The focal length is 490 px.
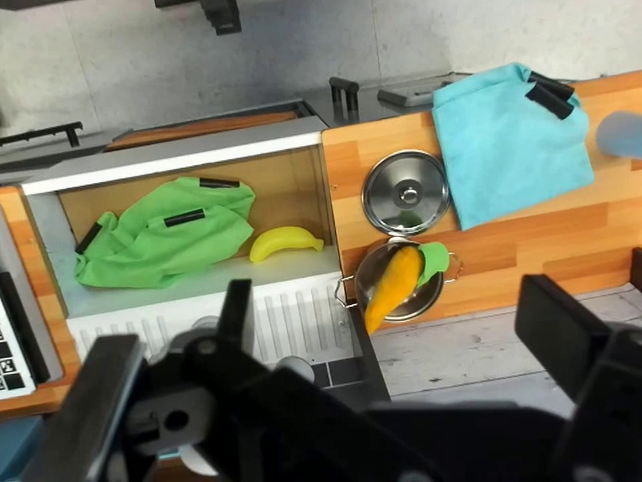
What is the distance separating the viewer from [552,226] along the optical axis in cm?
56.5

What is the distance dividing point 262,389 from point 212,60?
106.8 cm

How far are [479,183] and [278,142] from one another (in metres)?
0.220

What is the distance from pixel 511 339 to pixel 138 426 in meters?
0.486

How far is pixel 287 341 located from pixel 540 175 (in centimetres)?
33.7

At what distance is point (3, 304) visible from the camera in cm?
54.0

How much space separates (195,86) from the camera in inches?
41.82

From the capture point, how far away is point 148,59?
103.9 centimetres

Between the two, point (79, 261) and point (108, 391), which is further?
point (79, 261)

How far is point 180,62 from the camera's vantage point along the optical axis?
1045mm

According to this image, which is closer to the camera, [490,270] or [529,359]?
[529,359]

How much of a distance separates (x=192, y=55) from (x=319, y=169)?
1.982 feet

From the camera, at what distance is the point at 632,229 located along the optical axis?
57.0cm

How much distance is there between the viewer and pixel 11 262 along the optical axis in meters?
0.536

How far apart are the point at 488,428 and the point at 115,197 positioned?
1.987 ft

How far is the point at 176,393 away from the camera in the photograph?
111mm

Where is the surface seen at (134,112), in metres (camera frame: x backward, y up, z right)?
(-1.075, 0.284, -0.414)

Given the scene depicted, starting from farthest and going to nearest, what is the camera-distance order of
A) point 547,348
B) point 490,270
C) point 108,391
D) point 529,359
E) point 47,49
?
point 47,49, point 490,270, point 529,359, point 547,348, point 108,391

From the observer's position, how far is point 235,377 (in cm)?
9.4

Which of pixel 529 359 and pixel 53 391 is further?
pixel 53 391

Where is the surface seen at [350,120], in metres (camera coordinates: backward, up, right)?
(-0.556, 0.137, 0.033)

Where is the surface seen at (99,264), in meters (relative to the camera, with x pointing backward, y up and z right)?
(-0.603, -0.030, -0.277)

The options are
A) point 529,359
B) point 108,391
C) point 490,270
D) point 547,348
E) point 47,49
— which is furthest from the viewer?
point 47,49
